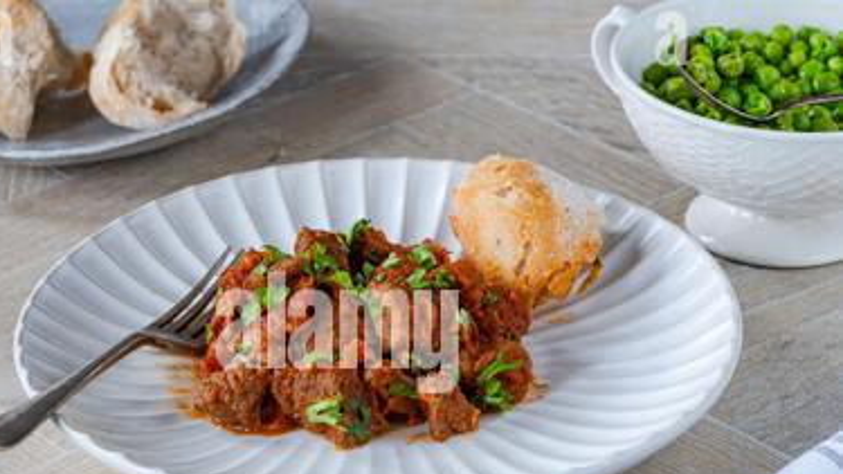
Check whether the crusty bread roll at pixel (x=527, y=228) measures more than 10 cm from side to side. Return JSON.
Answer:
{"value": false}
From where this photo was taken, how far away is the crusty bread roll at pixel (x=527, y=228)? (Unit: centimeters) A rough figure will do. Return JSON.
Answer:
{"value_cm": 94}
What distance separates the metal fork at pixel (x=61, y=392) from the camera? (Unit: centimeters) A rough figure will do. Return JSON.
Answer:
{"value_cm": 88}
